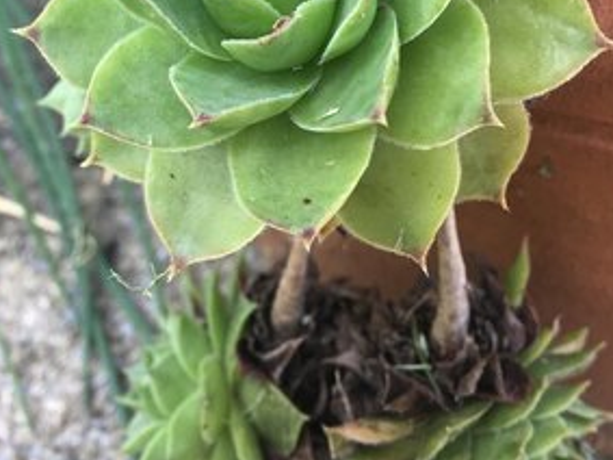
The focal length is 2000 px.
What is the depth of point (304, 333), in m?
0.349
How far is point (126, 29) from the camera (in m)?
0.304
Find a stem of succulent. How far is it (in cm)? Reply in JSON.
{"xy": [451, 294], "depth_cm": 32.6}
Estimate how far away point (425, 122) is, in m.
0.281
